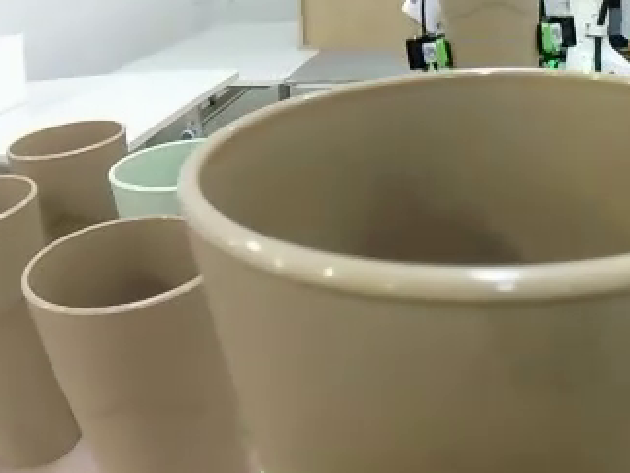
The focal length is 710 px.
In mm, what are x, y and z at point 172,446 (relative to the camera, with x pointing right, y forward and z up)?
(-61, 280, -86)

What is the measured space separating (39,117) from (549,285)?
1.413 m

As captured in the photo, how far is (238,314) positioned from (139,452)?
0.757 feet

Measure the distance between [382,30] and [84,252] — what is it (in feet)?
6.857

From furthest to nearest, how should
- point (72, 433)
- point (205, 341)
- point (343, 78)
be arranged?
point (343, 78)
point (72, 433)
point (205, 341)

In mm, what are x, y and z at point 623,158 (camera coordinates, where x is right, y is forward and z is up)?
(50, 108, 13)

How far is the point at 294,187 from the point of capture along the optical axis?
111mm

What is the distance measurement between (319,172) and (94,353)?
0.170m

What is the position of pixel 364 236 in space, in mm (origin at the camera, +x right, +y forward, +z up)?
(9, 123, 0)

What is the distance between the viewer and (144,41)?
2.929 meters

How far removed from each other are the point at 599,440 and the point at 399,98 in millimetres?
71

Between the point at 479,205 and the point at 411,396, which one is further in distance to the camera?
the point at 479,205

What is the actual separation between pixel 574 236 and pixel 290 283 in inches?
2.88

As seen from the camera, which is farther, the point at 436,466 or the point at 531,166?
the point at 531,166

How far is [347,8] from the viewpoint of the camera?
2255mm

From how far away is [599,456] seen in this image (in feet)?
0.209

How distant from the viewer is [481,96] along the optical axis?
11.7cm

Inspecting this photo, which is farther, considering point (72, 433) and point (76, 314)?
point (72, 433)

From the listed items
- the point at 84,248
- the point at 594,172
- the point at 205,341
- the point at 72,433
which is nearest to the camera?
the point at 594,172

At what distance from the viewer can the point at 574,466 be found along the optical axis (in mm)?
64

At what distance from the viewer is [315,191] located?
11.4 centimetres

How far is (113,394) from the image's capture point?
0.860 feet

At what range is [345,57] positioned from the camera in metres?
2.146
